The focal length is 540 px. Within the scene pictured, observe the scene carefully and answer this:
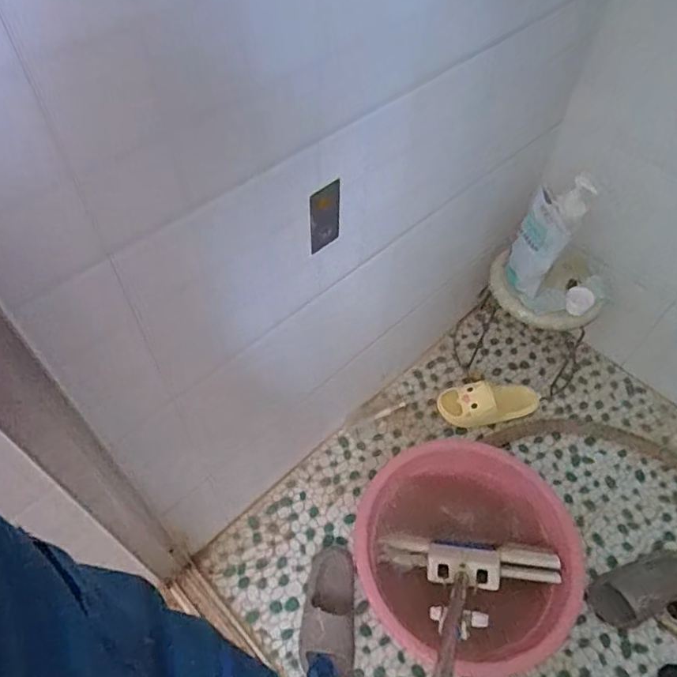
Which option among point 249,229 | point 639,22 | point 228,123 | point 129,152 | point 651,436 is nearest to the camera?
point 129,152

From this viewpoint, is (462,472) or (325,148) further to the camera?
(462,472)

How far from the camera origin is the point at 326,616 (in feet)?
3.627

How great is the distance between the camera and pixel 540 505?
3.945 ft

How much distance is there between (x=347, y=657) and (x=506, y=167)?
3.493 feet

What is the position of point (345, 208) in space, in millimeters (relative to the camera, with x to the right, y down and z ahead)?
(11, -197, 814)

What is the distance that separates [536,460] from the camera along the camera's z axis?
136.0cm

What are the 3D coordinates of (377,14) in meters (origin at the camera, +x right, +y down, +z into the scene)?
(0.047, -0.394, 0.656)

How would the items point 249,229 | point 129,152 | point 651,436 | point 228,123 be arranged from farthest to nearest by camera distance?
point 651,436
point 249,229
point 228,123
point 129,152

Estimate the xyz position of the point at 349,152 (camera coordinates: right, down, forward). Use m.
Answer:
(0.015, -0.256, 0.741)

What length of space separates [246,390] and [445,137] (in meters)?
0.545

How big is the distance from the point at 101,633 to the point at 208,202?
1.578ft

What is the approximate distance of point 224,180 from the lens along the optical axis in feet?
1.999

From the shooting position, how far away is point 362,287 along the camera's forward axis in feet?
3.355

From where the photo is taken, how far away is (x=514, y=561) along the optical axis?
108.2 centimetres

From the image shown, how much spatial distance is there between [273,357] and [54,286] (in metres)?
0.419

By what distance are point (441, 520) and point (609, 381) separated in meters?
0.688

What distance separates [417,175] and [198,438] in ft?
1.889

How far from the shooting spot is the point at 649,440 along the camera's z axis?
1.403 metres

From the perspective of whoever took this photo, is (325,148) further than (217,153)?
Yes

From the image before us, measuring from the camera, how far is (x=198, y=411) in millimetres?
857

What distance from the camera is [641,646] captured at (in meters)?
1.123

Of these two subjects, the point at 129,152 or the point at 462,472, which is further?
the point at 462,472
